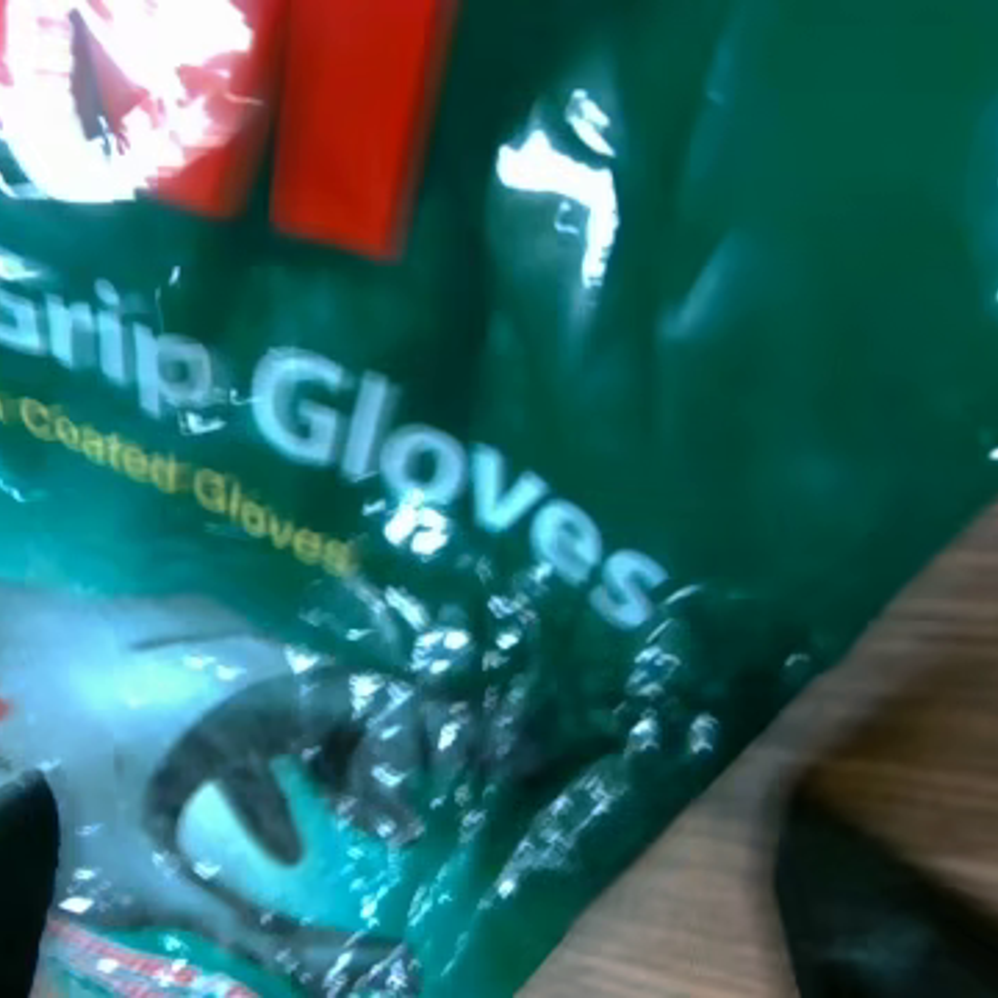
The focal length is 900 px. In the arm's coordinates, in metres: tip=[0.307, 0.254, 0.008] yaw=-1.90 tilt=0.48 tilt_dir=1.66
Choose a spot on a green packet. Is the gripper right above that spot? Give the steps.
Green packet: pixel (353, 456)
Where the gripper would land: (434, 788)
Gap right in the image ≈ -0.010 m
Gap up in the image ≈ 0.039 m
Image right, in the arm's axes = (cos(yaw), sin(yaw)) = (cos(-1.90), sin(-1.90)) = (-0.323, -0.946)
Image up, in the arm's axes = (-sin(yaw), cos(yaw)) = (0.946, -0.323)
Move = gap right · image right + gap up · image up = -0.010 · (-0.323, -0.946) + 0.039 · (0.946, -0.323) = (0.040, -0.003) m
Target = tip + move = (0.307, 0.254) + (0.040, -0.003) = (0.347, 0.251) m
Length of the move = √(0.040² + (-0.003)²) = 0.040 m
Lined up (within 0.02 m)? 0.040 ≥ 0.02, so no
